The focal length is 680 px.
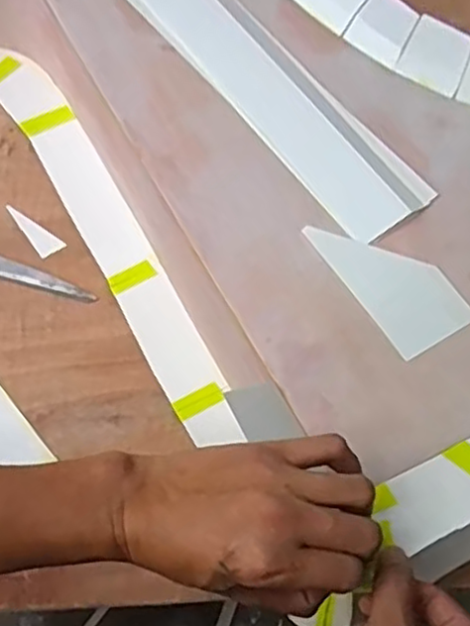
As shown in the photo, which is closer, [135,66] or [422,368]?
[422,368]

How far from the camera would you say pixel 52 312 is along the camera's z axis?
589 mm

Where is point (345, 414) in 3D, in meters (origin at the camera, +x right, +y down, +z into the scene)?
(0.069, 0.064, 0.422)

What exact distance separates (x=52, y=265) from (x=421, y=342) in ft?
1.099

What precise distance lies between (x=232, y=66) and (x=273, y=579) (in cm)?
37.6

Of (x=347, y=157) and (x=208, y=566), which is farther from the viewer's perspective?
(x=347, y=157)

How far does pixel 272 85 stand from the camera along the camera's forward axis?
52.1 cm

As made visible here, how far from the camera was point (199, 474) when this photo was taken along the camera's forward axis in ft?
1.095

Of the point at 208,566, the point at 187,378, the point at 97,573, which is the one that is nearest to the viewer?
the point at 208,566

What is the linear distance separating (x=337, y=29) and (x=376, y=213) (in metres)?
0.166

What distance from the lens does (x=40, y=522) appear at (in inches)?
12.35

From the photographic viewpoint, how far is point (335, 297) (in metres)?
0.452

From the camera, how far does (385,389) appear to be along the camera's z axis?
43.0 cm

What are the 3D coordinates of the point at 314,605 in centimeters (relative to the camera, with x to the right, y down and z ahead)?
(4.3, 15.6, 34.2)

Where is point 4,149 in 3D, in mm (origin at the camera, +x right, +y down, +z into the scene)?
(-215, -149, 662)

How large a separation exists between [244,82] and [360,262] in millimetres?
162

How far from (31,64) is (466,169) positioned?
1.425 ft

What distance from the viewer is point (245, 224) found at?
0.478 meters

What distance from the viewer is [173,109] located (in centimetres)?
51.2

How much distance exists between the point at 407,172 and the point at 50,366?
0.317 metres

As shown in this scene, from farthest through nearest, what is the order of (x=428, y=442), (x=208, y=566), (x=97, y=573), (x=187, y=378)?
(x=187, y=378)
(x=97, y=573)
(x=428, y=442)
(x=208, y=566)

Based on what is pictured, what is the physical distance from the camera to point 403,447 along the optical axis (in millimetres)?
413

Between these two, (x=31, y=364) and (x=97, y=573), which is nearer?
(x=97, y=573)
